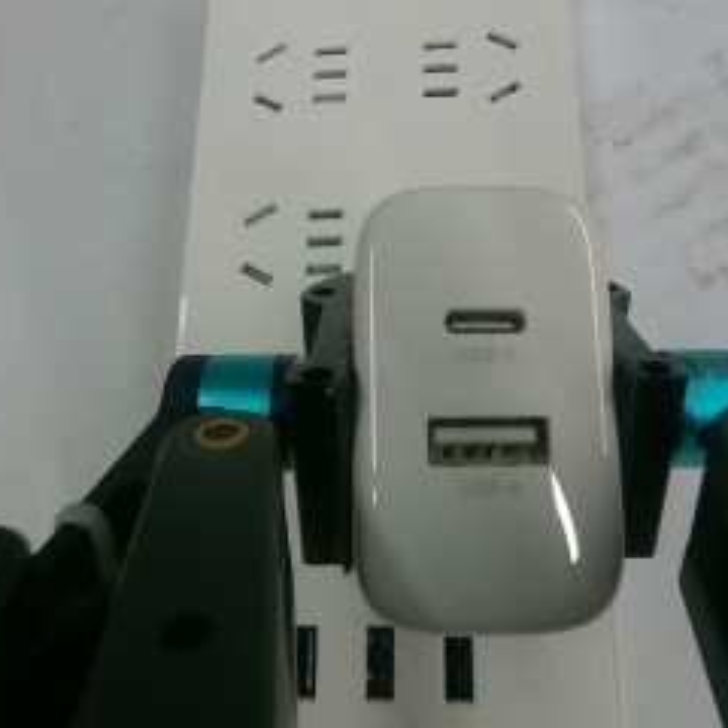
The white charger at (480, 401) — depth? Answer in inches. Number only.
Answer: 3.5
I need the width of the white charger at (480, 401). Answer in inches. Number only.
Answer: 1.3
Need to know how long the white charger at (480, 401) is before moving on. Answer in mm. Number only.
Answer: 61
